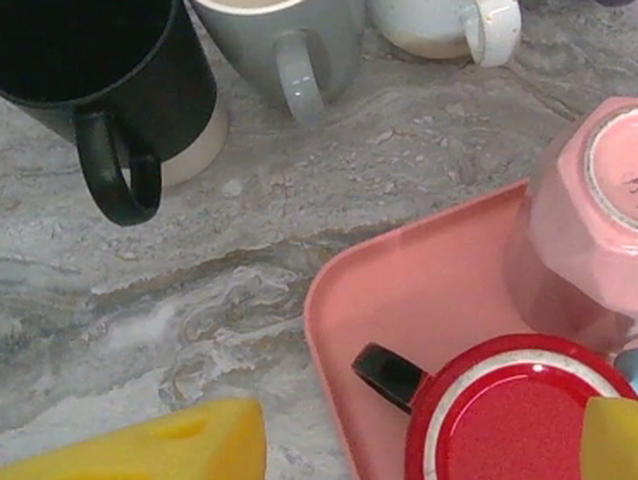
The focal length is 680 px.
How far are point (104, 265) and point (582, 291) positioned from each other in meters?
0.24

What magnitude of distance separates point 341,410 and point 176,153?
14.5 cm

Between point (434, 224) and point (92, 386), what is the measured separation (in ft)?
0.59

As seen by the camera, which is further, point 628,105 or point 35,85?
point 35,85

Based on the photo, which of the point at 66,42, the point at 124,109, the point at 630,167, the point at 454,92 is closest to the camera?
the point at 630,167

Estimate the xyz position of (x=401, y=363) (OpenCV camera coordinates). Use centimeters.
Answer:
(3.1, 4.5, 25.0)

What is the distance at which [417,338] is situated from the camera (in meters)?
0.31

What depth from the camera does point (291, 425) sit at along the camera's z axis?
1.034 feet

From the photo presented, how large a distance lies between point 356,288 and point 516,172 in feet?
0.33

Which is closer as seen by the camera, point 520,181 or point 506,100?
point 520,181

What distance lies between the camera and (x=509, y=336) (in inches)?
8.88

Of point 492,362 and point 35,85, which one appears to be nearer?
point 492,362

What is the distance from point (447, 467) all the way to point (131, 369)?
0.18 metres

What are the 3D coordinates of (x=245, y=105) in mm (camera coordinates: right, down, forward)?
(-40, -75, 380)

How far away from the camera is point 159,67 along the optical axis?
0.927 feet

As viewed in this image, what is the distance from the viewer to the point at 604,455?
8.1cm

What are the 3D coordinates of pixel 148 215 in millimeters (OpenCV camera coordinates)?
(-72, -11, 303)

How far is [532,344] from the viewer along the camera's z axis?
0.22m

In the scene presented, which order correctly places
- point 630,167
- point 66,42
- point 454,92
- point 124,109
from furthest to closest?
point 454,92 > point 66,42 > point 124,109 > point 630,167

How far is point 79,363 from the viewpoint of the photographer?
346 millimetres

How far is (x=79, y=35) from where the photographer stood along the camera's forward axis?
0.33m

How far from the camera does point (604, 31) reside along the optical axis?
353 mm

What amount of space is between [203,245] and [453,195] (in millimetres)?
129
